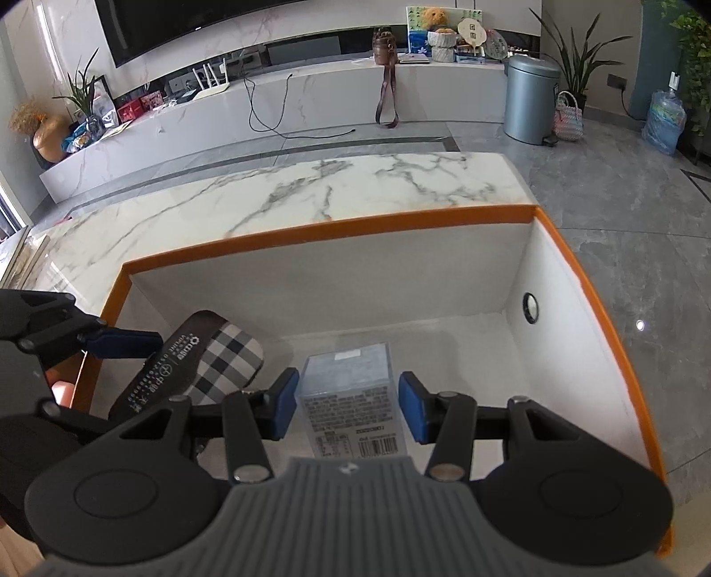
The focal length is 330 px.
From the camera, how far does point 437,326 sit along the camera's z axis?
0.875ft

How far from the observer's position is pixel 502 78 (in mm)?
1203

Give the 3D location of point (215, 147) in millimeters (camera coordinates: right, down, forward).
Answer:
(-727, -813, 1552)

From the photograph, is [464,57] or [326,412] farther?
[464,57]

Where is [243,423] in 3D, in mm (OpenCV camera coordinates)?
(-27, 32, 77)

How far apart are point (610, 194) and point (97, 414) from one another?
1.542m

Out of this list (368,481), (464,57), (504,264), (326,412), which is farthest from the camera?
(464,57)

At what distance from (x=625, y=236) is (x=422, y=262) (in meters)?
1.114

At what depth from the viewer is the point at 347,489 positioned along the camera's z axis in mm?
49

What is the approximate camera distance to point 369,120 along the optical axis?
145.4 centimetres

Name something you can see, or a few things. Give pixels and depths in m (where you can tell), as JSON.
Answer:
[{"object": "marble desk", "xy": [310, 195], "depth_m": 0.418}, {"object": "clear plastic box", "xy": [350, 391]}]

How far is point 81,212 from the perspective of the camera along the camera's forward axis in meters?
1.502

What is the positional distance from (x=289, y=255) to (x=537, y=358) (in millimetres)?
187

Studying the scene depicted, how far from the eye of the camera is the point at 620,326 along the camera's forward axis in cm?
66.3

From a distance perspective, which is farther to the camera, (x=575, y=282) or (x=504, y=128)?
(x=504, y=128)

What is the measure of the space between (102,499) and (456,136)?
1587 mm

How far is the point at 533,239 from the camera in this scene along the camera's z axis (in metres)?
0.196

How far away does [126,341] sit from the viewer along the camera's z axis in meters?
0.158
